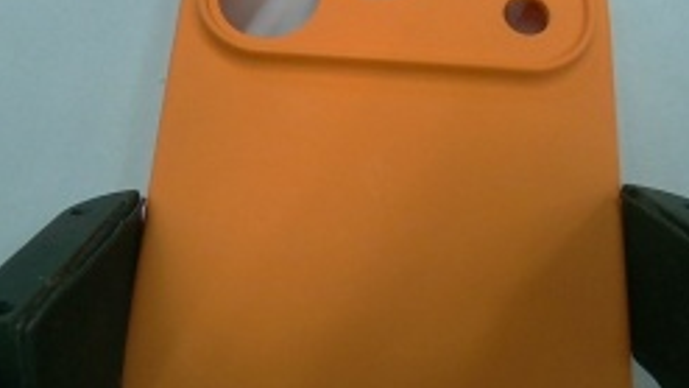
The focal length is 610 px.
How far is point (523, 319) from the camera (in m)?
0.082
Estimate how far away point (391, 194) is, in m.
0.087
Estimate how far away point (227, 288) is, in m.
0.084
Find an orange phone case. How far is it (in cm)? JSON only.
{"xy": [377, 375], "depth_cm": 8.0}
